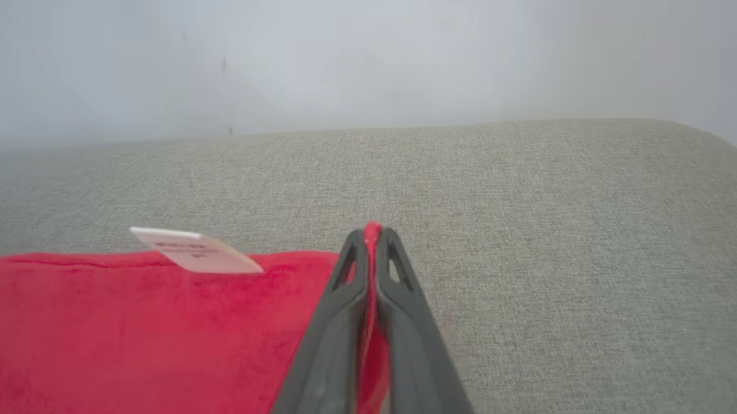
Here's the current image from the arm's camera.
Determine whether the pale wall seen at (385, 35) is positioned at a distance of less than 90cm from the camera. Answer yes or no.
yes
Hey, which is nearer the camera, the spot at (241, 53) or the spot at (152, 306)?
spot at (152, 306)
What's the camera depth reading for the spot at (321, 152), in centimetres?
28.1
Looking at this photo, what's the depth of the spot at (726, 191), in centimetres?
21.2
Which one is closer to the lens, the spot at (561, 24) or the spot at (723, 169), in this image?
spot at (723, 169)
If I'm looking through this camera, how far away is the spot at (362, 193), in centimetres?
23.2
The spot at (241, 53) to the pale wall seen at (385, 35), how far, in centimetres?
17.0
